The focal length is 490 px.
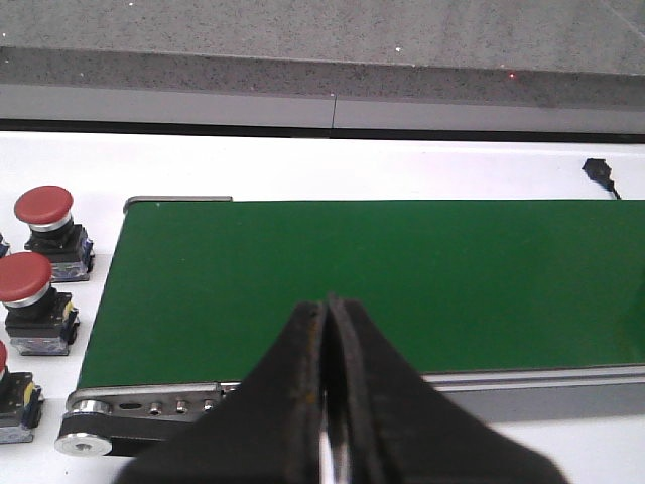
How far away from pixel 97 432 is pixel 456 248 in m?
0.254

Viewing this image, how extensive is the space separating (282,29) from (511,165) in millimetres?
295

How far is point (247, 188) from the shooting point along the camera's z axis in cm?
49.7

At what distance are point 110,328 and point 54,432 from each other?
3.44 inches

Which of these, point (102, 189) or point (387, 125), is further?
point (387, 125)

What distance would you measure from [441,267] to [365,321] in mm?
257

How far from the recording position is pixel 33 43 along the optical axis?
47.4cm

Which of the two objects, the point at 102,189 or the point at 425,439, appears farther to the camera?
the point at 102,189

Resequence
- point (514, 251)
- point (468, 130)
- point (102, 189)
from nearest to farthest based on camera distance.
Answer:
1. point (514, 251)
2. point (102, 189)
3. point (468, 130)

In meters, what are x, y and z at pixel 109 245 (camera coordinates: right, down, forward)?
(-0.185, 0.022, 0.429)

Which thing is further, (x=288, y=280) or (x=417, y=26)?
(x=417, y=26)

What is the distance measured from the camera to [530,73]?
1.718 feet

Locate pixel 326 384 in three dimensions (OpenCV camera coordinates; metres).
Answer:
(0.001, 0.037, 0.111)

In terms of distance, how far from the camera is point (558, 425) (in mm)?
342

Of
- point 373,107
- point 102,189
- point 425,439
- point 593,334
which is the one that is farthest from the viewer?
point 373,107

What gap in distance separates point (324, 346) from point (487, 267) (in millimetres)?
272

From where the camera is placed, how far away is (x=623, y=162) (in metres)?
0.579

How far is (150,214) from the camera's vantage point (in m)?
0.364

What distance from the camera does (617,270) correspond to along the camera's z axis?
357 millimetres

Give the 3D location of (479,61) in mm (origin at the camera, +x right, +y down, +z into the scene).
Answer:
(164, -167, 525)

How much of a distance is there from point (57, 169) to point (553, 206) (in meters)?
0.460

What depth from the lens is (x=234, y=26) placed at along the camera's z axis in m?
0.534

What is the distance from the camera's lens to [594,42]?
0.584m
